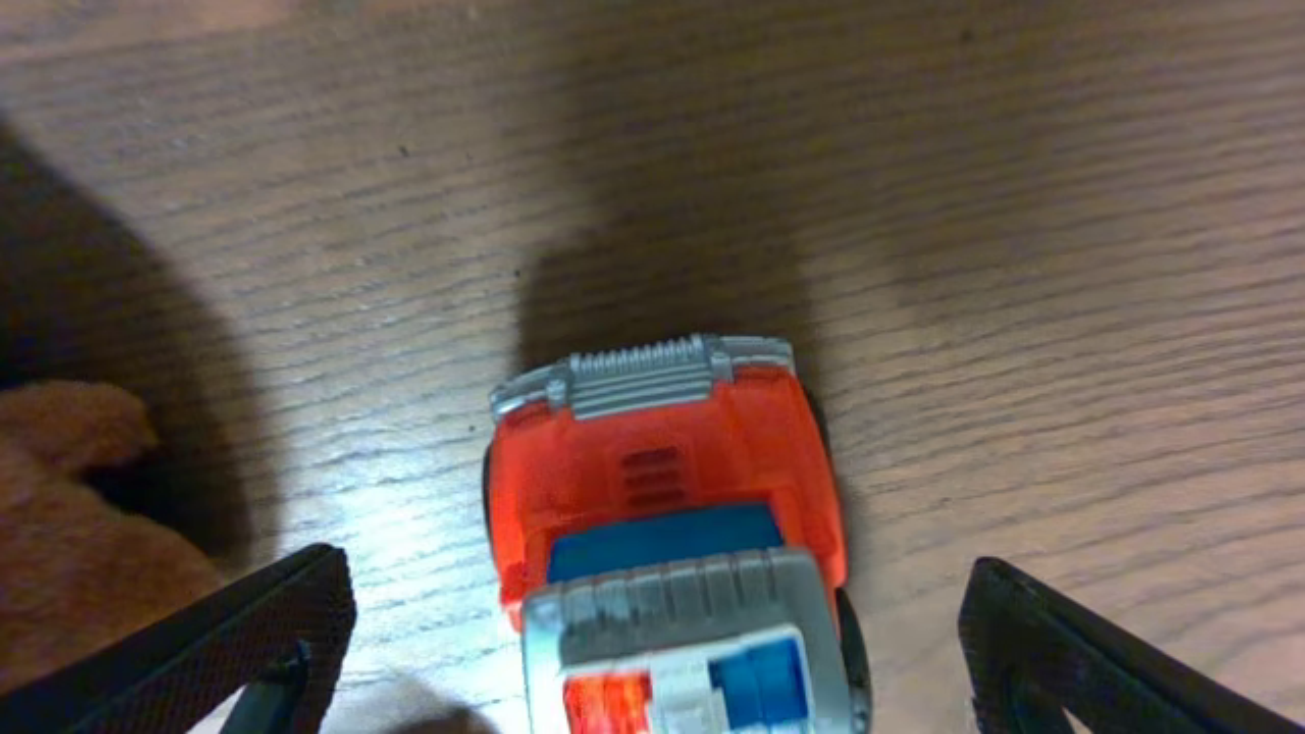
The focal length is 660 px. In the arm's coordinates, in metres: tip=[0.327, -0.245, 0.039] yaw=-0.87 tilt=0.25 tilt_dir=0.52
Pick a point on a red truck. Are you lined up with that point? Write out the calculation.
Red truck: at (663, 510)
Spot straight below the gripper: (645, 607)
Gap right in the picture ≈ 0.003 m
Gap up in the picture ≈ 0.012 m
Picture right, in the arm's axes = (cos(yaw), sin(yaw)) = (cos(-0.87), sin(-0.87)) = (0.645, -0.764)
Picture up, in the arm's axes = (-sin(yaw), cos(yaw)) = (0.764, 0.645)
Move = gap right * picture right + gap up * picture up = 0.003 * (0.645, -0.764) + 0.012 * (0.764, 0.645) = (0.011, 0.005) m
Target = tip + move = (0.327, -0.245) + (0.011, 0.005) = (0.338, -0.240) m
Distance to move = sqrt(0.011^2 + 0.005^2) = 0.012 m
Lined up (within 0.02 m)? 0.012 < 0.02, so yes
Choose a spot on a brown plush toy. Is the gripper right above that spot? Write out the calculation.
Brown plush toy: at (82, 531)
Spot straight below the gripper: (645, 607)
Gap right in the picture ≈ -0.100 m
Gap up in the picture ≈ 0.001 m
Picture right, in the arm's axes = (cos(yaw), sin(yaw)) = (cos(-0.87), sin(-0.87)) = (0.645, -0.764)
Picture up, in the arm's axes = (-sin(yaw), cos(yaw)) = (0.764, 0.645)
Move = gap right * picture right + gap up * picture up = -0.100 * (0.645, -0.764) + 0.001 * (0.764, 0.645) = (-0.064, 0.077) m
Target = tip + move = (0.327, -0.245) + (-0.064, 0.077) = (0.263, -0.168) m
Distance to move = sqrt((-0.064)^2 + 0.077^2) = 0.100 m
Lined up (within 0.02 m)? 0.100 >= 0.02, so no
